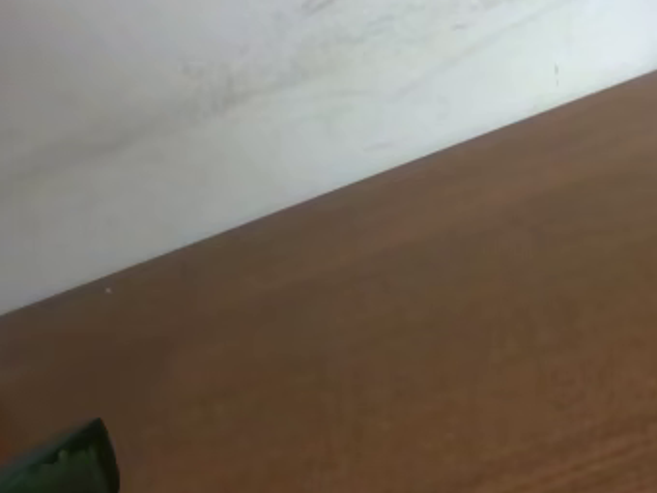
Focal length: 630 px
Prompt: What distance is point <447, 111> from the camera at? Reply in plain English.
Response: From the lens, point <447, 111> is about 24.0 inches away.

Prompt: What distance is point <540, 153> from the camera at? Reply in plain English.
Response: From the lens, point <540, 153> is about 20.8 inches away.

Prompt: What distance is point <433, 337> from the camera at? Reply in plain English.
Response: From the lens, point <433, 337> is about 15.3 inches away.

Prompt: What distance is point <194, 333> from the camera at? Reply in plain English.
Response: From the lens, point <194, 333> is about 20.9 inches away.

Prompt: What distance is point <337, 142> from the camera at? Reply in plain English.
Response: From the lens, point <337, 142> is about 25.0 inches away.

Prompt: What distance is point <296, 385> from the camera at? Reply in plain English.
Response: From the lens, point <296, 385> is about 16.3 inches away.

